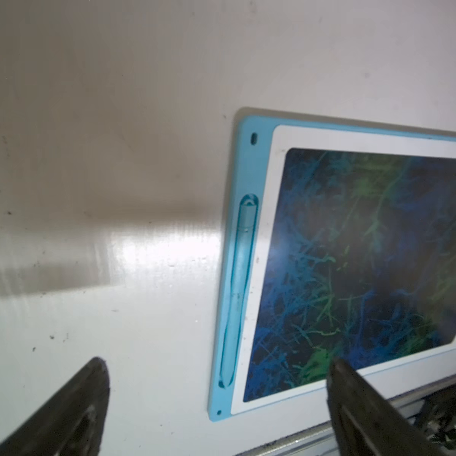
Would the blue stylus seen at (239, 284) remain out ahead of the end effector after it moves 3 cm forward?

yes

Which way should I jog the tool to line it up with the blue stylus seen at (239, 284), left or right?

right

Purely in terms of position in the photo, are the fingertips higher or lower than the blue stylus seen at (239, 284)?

lower

